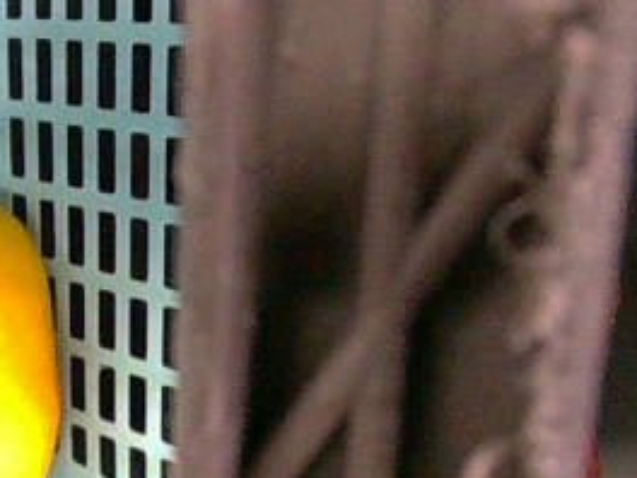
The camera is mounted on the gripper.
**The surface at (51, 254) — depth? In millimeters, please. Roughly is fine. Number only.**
310

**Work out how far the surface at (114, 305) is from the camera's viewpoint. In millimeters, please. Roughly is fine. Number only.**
294

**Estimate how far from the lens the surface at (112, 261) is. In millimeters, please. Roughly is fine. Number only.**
292

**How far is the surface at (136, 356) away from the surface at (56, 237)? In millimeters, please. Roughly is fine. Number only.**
49

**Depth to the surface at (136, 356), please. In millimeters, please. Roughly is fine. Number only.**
292

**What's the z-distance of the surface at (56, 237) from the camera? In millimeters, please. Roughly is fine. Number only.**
307

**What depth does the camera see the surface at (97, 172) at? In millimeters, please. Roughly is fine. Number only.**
288

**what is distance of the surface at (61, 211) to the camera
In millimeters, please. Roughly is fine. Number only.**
302

